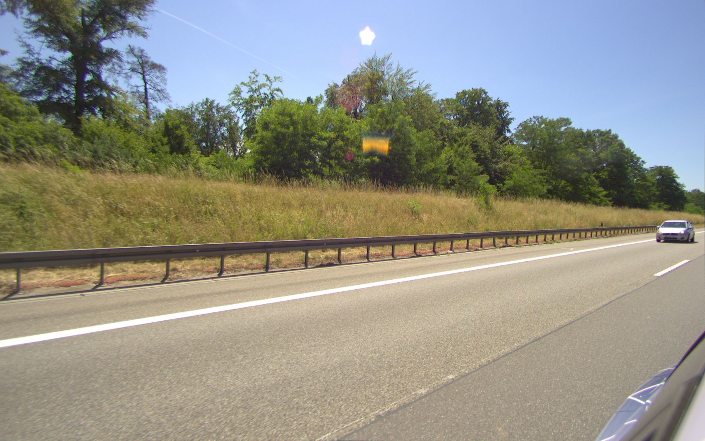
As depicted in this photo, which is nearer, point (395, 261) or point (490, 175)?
point (395, 261)

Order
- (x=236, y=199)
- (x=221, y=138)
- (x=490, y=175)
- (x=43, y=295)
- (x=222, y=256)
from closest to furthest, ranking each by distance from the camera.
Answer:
(x=43, y=295)
(x=222, y=256)
(x=236, y=199)
(x=490, y=175)
(x=221, y=138)

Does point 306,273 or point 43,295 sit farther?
point 306,273

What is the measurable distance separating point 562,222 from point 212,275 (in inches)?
1167

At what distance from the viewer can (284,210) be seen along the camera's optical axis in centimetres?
1465

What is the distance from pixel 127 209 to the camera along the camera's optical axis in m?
11.1

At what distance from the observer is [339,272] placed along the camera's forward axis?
9.97 meters

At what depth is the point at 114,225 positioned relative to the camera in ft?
33.2

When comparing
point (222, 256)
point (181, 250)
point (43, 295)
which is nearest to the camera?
point (43, 295)

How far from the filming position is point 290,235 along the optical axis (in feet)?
42.6

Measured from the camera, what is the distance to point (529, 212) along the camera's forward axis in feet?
94.0

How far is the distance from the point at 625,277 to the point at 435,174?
2662 centimetres

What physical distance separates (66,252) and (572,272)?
39.9ft

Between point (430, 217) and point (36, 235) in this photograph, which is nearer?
point (36, 235)

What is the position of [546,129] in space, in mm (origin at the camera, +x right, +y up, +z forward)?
(31901, 13439, 58543)

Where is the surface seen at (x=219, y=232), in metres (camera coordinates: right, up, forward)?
(-4.10, -0.48, 11.64)

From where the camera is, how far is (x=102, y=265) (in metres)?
9.04

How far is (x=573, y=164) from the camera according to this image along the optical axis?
2192 inches

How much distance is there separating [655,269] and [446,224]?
9.66 meters

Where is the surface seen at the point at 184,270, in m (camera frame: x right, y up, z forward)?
(-4.14, -1.31, 9.22)

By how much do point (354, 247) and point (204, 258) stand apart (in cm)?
581

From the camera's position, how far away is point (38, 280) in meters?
7.55

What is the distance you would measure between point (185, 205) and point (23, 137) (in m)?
17.2
